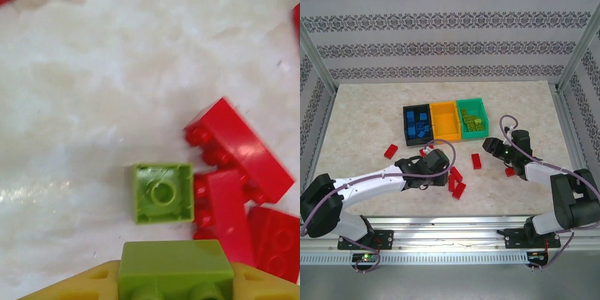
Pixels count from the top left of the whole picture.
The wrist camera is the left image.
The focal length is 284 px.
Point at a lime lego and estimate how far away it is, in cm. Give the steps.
Location: (175, 268)
Edge pixels: (118, 292), (232, 292)
Size in pixels = 232 − 118 = 114 px
True size ≈ 2.9 cm
Distance from the camera = focal length × true size ÷ size in pixels = 284 × 2.9 ÷ 114 = 7.2 cm
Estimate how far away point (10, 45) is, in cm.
15.2
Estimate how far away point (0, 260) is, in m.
0.15
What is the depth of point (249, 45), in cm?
18.8
